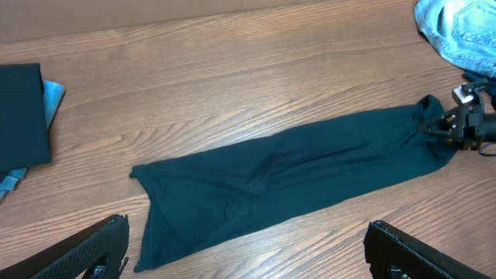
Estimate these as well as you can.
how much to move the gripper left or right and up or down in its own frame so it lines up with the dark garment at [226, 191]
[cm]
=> left by 4.2 cm, down by 22.2 cm
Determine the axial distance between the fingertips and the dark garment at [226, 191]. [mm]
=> 312 mm
